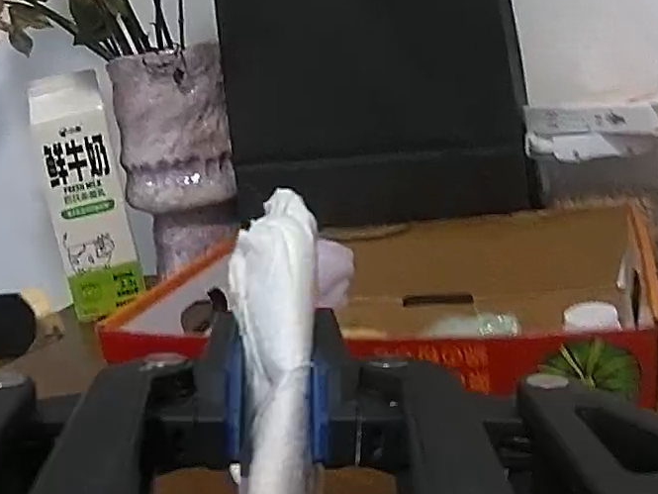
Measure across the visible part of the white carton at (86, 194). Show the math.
Actual size ≈ 7.1 cm
Edge pixels: (46, 203), (120, 187)
Size in pixels = √((120 − 46)² + (203 − 187)²) = 76 px
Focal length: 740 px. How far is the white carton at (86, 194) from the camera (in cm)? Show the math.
Depth = focal length × actual size ÷ size in pixels = 740 × 7.1 ÷ 76 = 69.1 cm
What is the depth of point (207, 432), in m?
0.092
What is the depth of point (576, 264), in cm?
52.9
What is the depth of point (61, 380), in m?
0.545
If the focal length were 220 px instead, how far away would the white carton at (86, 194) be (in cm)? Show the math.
Depth = focal length × actual size ÷ size in pixels = 220 × 7.1 ÷ 76 = 20.6 cm
